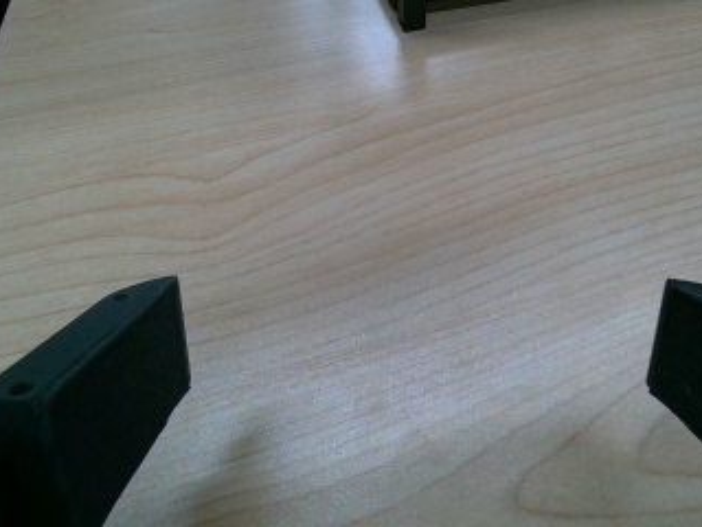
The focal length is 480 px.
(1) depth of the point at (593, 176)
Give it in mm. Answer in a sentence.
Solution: The point at (593, 176) lies at roughly 146 millimetres from the camera.
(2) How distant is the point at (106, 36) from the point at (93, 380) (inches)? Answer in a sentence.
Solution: The real-world distance between the point at (93, 380) and the point at (106, 36) is approximately 8.5 inches.
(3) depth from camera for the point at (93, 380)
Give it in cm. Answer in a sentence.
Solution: Relative to the camera, the point at (93, 380) sits at a depth of 6.5 centimetres.
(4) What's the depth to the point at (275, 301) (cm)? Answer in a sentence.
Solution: The point at (275, 301) lies at roughly 13.0 centimetres from the camera.
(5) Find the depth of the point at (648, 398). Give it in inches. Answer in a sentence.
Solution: The estimated depth of the point at (648, 398) from the camera is 4.1 inches.
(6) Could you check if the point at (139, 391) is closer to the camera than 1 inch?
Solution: No
